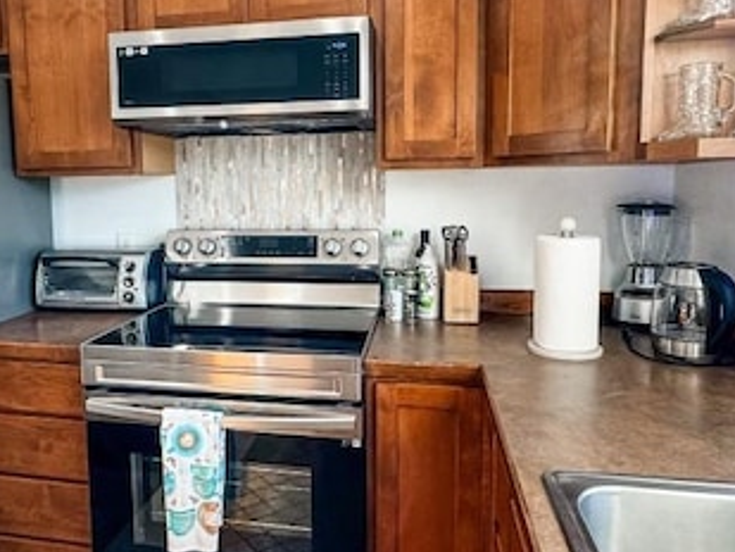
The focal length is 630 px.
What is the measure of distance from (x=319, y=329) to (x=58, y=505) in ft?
3.13

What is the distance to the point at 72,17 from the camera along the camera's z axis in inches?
75.7

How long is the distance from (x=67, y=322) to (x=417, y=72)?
1394 mm

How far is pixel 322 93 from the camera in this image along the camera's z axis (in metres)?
1.74

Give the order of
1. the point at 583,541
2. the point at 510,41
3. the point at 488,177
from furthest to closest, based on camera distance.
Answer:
the point at 488,177
the point at 510,41
the point at 583,541

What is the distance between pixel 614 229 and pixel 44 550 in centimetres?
210

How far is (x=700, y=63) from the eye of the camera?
1.47 metres

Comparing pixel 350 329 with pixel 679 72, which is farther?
pixel 350 329

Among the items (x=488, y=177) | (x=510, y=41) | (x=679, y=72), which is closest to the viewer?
(x=679, y=72)

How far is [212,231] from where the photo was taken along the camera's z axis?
7.29 feet

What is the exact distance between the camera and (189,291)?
7.29 ft

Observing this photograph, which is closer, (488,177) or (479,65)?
(479,65)

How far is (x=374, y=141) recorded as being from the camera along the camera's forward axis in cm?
214

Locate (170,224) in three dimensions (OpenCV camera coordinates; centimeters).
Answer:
(-77, -20, 235)

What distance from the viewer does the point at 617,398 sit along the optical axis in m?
1.42

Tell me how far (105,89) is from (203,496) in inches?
51.2

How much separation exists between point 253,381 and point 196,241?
0.77m

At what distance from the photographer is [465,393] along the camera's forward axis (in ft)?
5.33

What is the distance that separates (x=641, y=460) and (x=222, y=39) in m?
1.45

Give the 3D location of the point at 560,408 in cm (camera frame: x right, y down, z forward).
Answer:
(38, 26, 135)

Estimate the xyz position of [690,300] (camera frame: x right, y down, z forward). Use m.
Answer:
(0.79, 0.06, 1.68)

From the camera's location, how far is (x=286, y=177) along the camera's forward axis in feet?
7.41

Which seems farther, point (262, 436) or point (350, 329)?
point (350, 329)
